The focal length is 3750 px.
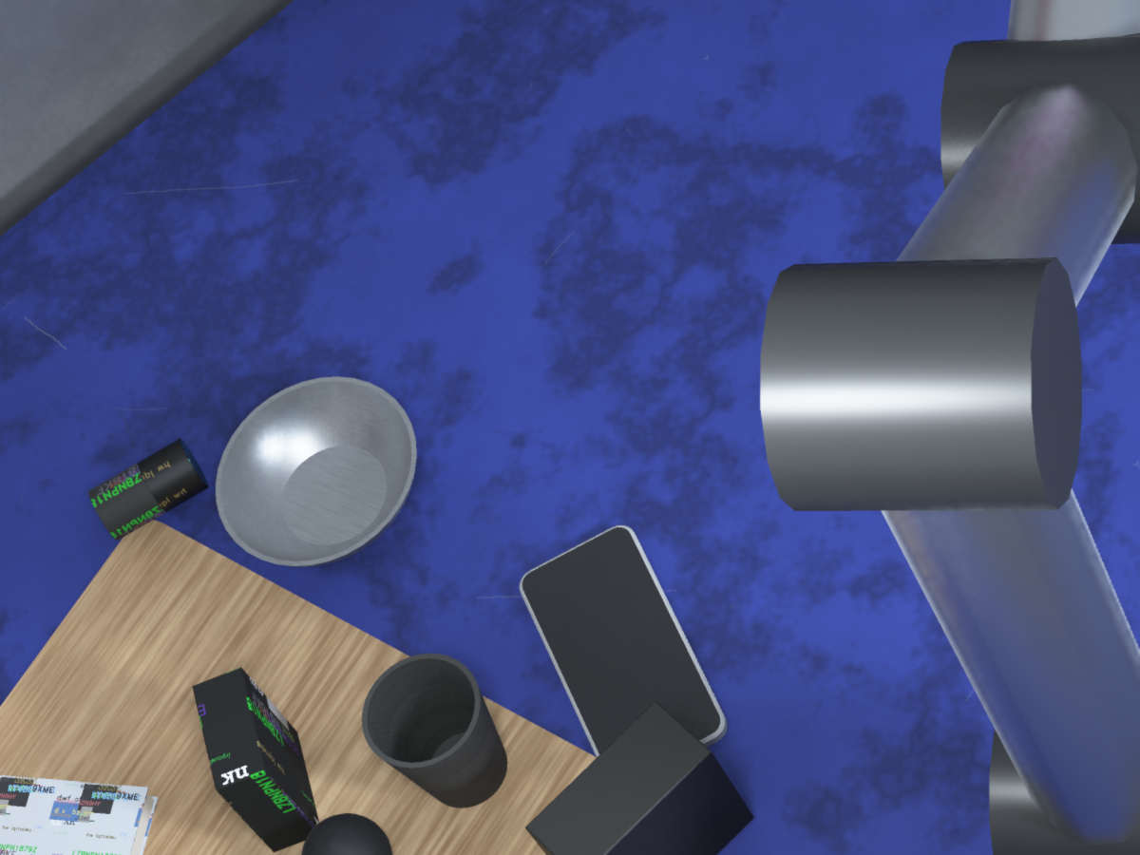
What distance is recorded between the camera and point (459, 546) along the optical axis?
6.876ft

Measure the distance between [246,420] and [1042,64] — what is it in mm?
661

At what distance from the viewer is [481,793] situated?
6.564ft

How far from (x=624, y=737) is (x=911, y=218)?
0.382 meters

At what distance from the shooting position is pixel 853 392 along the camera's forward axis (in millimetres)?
1351

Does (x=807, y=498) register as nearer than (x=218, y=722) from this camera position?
Yes

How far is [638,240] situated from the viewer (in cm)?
216.0

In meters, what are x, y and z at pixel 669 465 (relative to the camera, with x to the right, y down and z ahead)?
(0.055, 0.021, 2.080)

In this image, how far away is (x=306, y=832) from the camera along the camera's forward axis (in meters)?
2.024

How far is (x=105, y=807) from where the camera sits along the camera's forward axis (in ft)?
6.769

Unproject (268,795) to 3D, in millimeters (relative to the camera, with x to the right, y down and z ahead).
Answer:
(-159, 195, 1981)

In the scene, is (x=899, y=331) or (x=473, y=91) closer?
(x=899, y=331)

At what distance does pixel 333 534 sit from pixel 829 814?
1.143 feet

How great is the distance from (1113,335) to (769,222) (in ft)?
0.720

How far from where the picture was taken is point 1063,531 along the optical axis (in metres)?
1.460

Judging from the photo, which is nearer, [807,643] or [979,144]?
[979,144]

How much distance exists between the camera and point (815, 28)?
7.202 feet
